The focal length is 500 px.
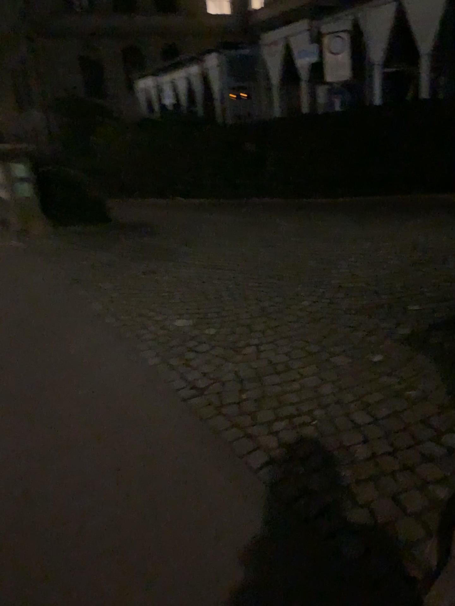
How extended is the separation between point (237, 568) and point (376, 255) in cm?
349

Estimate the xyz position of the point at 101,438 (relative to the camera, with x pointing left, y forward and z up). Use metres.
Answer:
(0.56, 2.28, -0.64)

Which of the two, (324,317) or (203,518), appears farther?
(324,317)

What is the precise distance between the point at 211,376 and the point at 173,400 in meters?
0.28

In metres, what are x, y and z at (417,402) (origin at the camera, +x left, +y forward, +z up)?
(-0.85, 2.24, -0.47)

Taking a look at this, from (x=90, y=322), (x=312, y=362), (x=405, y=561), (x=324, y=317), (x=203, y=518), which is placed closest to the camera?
(x=405, y=561)

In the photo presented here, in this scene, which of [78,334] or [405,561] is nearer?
[405,561]

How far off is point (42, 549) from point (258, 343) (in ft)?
5.46

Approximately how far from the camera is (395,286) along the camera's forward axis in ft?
12.2

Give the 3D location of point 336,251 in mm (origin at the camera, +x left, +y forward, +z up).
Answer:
(-1062, 4852, 439)

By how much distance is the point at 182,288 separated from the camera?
13.6 feet

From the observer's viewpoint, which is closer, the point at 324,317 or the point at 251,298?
the point at 324,317

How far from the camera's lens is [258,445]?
213cm

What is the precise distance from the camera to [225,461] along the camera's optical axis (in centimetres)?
205

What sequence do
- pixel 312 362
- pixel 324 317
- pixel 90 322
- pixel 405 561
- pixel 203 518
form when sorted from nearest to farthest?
pixel 405 561 < pixel 203 518 < pixel 312 362 < pixel 324 317 < pixel 90 322

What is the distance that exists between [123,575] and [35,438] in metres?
0.96

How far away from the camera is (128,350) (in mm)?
3104

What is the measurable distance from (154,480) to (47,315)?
7.19 feet

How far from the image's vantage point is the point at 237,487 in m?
1.90

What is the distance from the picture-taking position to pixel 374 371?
8.39 ft

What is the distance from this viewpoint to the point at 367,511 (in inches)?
67.4

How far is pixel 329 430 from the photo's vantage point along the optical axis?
2.16 m

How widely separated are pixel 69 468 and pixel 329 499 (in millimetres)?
1069
